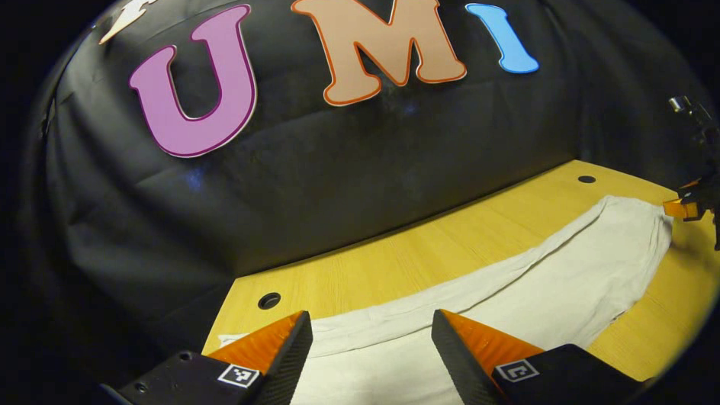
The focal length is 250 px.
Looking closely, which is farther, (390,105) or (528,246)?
(390,105)

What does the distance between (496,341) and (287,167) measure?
1.470 feet

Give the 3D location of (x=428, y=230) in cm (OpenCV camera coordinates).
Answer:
(15.1, 7.1, 52.2)

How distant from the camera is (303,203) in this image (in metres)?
0.492

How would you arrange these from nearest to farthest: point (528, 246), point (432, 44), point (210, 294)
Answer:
point (528, 246), point (432, 44), point (210, 294)

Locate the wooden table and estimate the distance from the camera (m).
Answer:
[418, 258], 0.436 m

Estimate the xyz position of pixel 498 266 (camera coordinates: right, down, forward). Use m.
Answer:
(0.217, 0.114, 0.328)

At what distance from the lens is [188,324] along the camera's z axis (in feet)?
1.571

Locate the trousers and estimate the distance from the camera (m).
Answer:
[494,312], 0.251 m

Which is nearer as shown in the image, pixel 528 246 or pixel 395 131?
pixel 528 246

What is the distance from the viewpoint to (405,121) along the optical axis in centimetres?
47.0

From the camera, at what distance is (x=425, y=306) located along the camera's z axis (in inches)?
12.02

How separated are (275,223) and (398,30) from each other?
539 millimetres

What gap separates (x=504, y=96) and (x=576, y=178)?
34.2 cm

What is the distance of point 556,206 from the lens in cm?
42.6

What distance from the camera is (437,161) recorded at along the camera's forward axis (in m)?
0.514

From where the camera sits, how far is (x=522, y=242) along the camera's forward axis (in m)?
0.367

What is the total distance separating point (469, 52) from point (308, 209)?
1.828 feet

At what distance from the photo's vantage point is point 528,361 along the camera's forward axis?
5.7 centimetres
